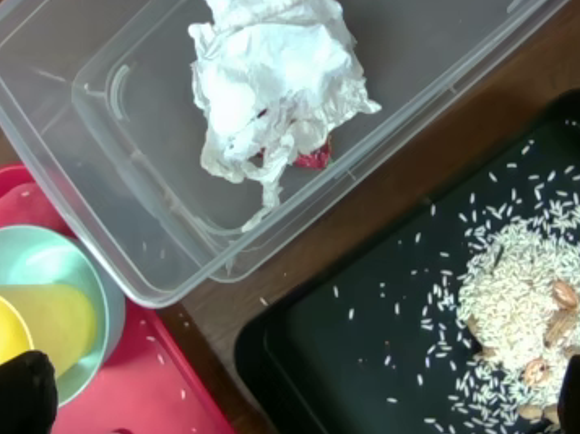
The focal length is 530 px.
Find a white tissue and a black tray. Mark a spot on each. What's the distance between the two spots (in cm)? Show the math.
White tissue: pixel (277, 67), depth ≈ 31.2 cm
Black tray: pixel (317, 376), depth ≈ 35.0 cm
Difference across the image ≈ 19.8 cm
Depth difference = 35.0 − 31.2 = 3.8 cm
Distance = √(difference across the image² + depth difference²) = √(19.8² + 3.8²) = 20.2 cm
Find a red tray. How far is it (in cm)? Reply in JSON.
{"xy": [143, 400], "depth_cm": 36.6}
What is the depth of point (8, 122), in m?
0.28
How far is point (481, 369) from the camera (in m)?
0.33
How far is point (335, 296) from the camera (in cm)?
34.9
